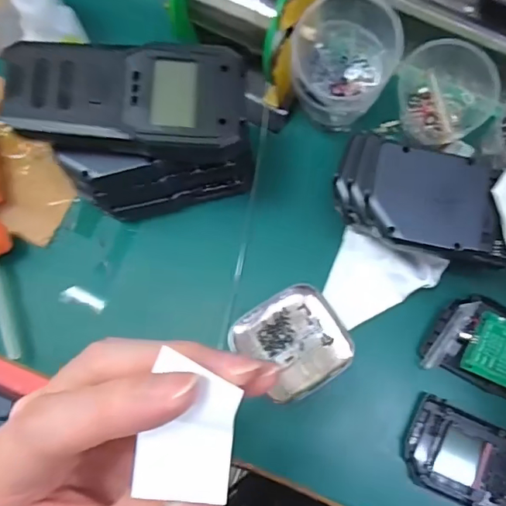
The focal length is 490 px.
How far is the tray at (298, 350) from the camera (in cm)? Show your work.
Edge pixels: (230, 351), (318, 291)
True span ≈ 7.4 cm
Apparent span = √((318 − 230)² + (351 − 291)²) = 107 px
Distance from the camera = focal length × true span ÷ apparent span = 490 × 7.4 ÷ 107 = 33.9 cm
